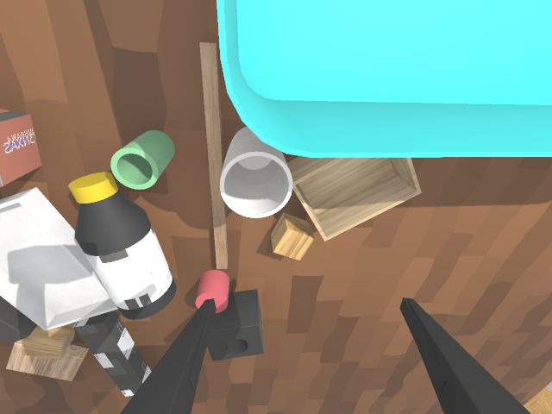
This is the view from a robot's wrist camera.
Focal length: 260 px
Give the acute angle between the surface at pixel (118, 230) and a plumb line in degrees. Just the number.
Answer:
44
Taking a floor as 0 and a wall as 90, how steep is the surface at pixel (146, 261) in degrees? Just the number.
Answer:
55
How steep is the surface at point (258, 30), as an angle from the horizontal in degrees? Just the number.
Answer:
0
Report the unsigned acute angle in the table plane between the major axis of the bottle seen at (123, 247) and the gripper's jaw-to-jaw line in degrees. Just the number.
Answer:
86
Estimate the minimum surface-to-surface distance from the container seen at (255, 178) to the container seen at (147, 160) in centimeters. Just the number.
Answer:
4.5
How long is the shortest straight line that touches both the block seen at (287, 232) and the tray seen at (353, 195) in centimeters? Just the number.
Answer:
0.8
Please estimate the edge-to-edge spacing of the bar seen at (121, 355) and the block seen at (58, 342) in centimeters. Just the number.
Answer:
1.9
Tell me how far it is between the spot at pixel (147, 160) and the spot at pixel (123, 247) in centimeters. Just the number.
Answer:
8.1
